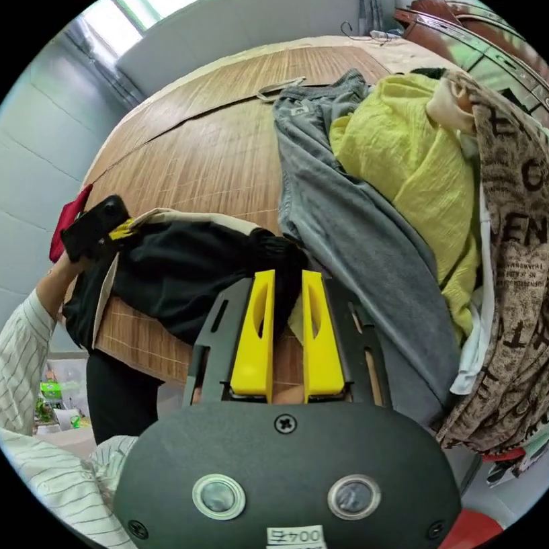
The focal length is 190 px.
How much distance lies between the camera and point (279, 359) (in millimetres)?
292

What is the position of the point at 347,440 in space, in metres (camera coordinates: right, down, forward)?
(0.020, 0.047, 0.037)

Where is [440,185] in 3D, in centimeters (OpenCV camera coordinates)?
(18.5, -10.4, 14.5)

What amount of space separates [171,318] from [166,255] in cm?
13.5

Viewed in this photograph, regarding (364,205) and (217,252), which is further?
(217,252)

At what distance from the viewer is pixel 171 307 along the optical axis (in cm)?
34.0

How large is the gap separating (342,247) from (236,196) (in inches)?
11.41

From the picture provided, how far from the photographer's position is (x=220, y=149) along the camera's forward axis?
0.478m

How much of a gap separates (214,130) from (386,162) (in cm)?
59.6

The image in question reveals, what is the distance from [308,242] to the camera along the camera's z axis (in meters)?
0.252

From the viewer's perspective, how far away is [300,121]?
0.912 feet

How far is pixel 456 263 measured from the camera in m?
0.158

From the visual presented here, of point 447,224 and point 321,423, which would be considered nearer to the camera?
point 321,423

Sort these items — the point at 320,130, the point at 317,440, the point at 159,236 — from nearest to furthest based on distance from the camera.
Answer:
the point at 317,440 → the point at 320,130 → the point at 159,236

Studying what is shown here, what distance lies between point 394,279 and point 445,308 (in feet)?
0.272

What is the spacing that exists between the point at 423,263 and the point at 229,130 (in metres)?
0.638

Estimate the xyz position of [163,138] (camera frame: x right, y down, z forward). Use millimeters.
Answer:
(-492, -590, 612)

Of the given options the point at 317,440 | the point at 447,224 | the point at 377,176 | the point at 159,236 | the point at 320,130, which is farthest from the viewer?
the point at 159,236

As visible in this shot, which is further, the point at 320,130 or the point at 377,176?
the point at 320,130

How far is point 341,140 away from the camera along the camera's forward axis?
0.235m

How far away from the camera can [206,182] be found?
0.454 meters

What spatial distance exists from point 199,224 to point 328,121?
1.049ft

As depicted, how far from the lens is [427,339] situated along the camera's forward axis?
0.179 meters
